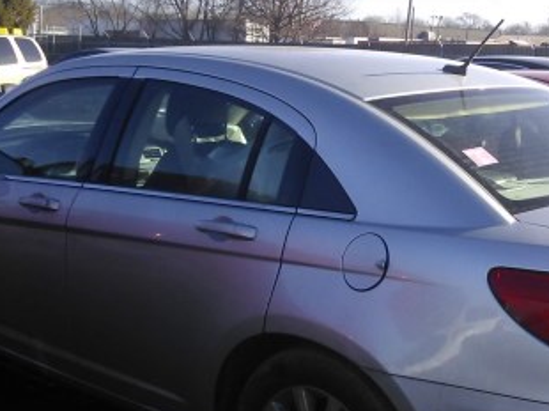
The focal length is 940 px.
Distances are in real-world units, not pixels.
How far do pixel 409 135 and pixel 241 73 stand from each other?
2.49 feet

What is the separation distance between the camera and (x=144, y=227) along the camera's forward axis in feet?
11.0

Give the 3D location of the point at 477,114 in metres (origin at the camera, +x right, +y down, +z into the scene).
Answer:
(0.71, -0.32, 3.31)

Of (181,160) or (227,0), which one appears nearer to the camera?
(181,160)

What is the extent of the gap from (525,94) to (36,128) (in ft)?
6.79

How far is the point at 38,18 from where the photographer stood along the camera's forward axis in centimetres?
5664

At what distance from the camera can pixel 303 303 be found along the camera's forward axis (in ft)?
9.08

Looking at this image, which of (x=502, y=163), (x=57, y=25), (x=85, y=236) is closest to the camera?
(x=502, y=163)

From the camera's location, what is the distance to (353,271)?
2696 mm

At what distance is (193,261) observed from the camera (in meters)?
3.16

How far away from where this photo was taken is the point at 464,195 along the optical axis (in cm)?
268

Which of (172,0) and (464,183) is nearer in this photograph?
(464,183)

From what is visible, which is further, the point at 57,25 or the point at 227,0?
the point at 57,25

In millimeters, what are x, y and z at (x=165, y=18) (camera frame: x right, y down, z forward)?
(-5552, -9545, 50051)

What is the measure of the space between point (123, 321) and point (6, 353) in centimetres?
98

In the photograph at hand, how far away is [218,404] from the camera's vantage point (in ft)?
10.4

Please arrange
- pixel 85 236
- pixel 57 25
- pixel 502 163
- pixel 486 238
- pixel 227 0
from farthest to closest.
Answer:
pixel 57 25, pixel 227 0, pixel 85 236, pixel 502 163, pixel 486 238

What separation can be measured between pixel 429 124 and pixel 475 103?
1.31ft

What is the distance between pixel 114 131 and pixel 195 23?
154 feet

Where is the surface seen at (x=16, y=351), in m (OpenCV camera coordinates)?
(-1.11, 0.63, 4.12)

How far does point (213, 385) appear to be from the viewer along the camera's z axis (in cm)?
316

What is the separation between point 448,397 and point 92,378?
1709mm

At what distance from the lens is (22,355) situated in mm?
4098
